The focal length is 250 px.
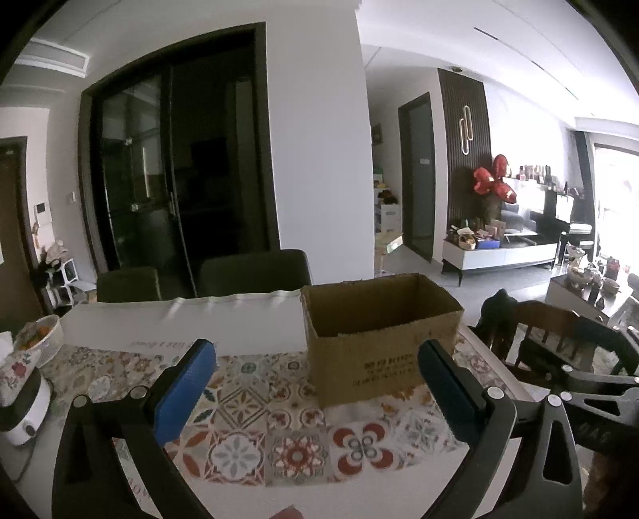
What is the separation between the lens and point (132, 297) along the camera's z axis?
74.6cm

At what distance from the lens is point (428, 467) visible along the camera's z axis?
0.741ft

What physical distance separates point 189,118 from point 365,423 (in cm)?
182.8

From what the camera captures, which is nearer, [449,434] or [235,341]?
[449,434]

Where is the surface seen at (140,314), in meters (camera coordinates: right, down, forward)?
(-0.581, 0.142, 0.652)

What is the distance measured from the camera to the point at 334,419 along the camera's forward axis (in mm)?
332

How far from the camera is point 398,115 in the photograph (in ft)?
9.538

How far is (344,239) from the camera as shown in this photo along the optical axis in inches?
60.30

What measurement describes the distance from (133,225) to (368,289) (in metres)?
1.809

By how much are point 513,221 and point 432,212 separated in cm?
113.2

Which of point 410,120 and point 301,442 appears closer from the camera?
point 301,442

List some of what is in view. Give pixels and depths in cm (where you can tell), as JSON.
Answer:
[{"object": "desk", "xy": [239, 327], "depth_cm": 58.8}, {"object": "white machine", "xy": [22, 403]}, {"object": "flowery mat", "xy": [247, 403], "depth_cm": 36.7}, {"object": "cardboard box", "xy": [379, 339], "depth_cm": 30.5}, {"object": "small white basket", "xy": [45, 343]}]

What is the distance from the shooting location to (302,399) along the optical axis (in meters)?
0.376

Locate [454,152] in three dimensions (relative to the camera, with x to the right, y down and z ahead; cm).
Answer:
(144.2, -125.1, 206.1)

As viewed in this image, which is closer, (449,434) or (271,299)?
(449,434)

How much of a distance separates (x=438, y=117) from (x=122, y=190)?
305.6cm

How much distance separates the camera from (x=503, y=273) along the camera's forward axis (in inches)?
93.20

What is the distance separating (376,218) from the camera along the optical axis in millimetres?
3723
